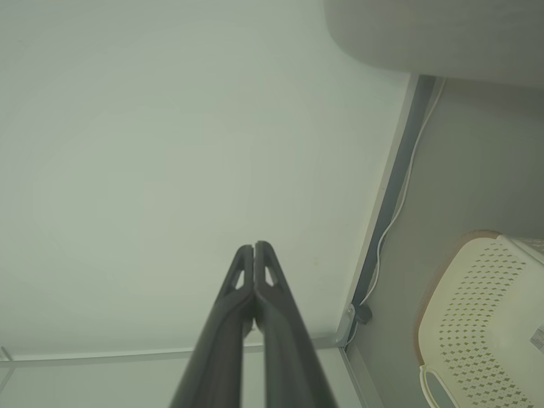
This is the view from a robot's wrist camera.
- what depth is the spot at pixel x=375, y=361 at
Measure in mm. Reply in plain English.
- The spot at pixel x=375, y=361 sits about 943 millimeters away.
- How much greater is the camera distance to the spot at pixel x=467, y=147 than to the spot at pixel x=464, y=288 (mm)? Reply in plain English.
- 105 millimeters more distance.
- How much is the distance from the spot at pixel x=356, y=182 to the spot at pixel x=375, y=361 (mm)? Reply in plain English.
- Just about 617 millimeters.
